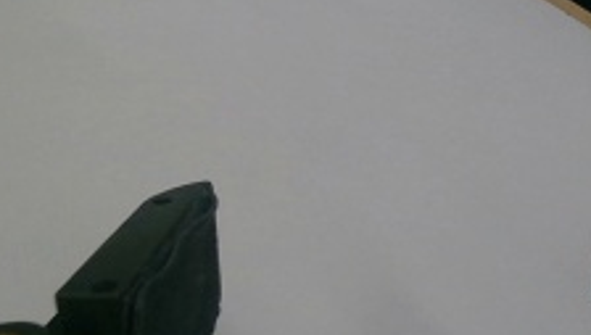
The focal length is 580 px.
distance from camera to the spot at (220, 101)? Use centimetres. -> 25.3 cm from the camera.
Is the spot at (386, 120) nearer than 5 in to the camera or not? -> no
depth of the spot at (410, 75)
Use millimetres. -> Estimated at 306 mm.
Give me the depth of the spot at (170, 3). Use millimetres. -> Close to 307 mm.
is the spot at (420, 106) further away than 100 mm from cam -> yes
